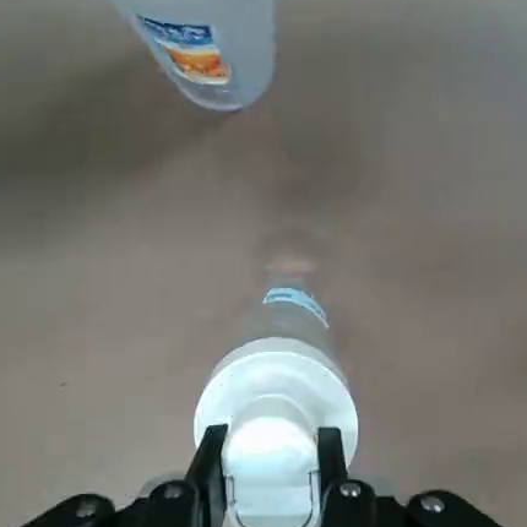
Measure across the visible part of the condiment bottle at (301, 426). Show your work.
Actual size ≈ 6.0 cm
Endpoints: (210, 378), (353, 454)
Size in the image = √((353 − 210)² + (454 − 378)²) = 162 px
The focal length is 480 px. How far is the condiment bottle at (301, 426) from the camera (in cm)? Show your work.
Distance = focal length × actual size ÷ size in the image = 480 × 6.0 ÷ 162 = 17.8 cm
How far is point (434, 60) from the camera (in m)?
0.41
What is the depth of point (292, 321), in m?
0.26
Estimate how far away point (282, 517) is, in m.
0.14
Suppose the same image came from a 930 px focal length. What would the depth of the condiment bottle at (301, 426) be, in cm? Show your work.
Distance = focal length × actual size ÷ size in the image = 930 × 6.0 ÷ 162 = 34.4 cm
